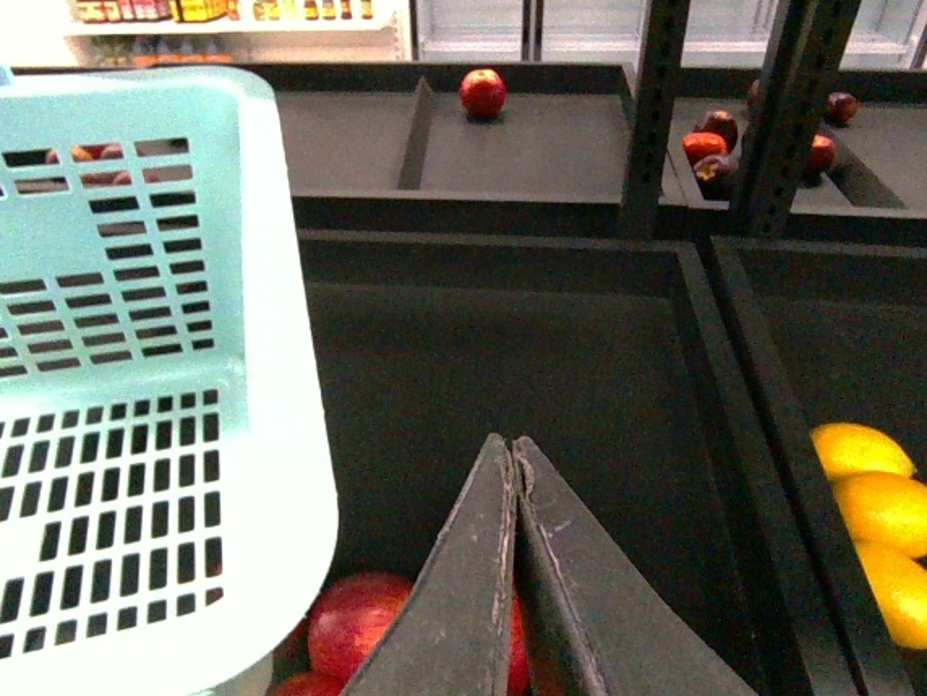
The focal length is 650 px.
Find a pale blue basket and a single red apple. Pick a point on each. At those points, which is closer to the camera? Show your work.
Pale blue basket: at (133, 159), depth ≈ 31.9 cm
Single red apple: at (485, 91), depth ≈ 135.7 cm
Comparison: 31.9 < 135.7
Closer to the camera: pale blue basket
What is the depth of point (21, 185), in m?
0.32
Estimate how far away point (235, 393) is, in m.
0.41
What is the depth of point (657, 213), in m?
0.84
